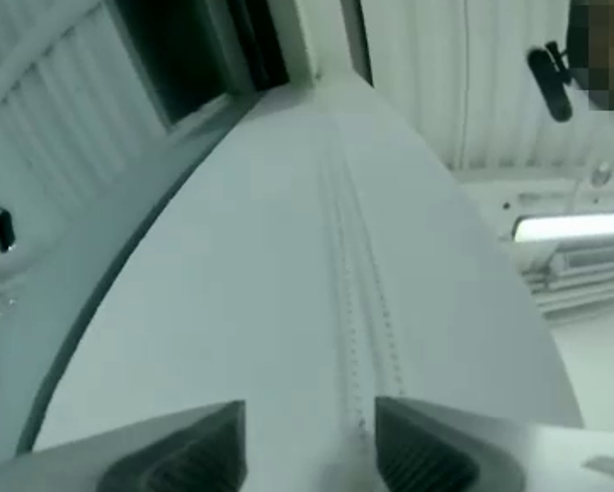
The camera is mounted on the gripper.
Question: Find which of the spot at (327, 406) and the spot at (164, 360) lies farther from the camera.
Answer: The spot at (164, 360)

Question: Guess how far the spot at (439, 235) is from the lens. Answer in meters.
Answer: 0.149 m

Question: What depth does the camera see the spot at (153, 329) at? Answer in meters.
Answer: 0.137 m

Question: Is the spot at (162, 375) or is the spot at (480, 108) the farther one from the camera?
Answer: The spot at (480, 108)

Question: From where this photo was taken, how far away is the spot at (169, 399)? Answer in meters.
Answer: 0.108 m

Question: How far is the spot at (480, 108) away from the spot at (153, 329)? Answer in meters.
Answer: 1.806 m

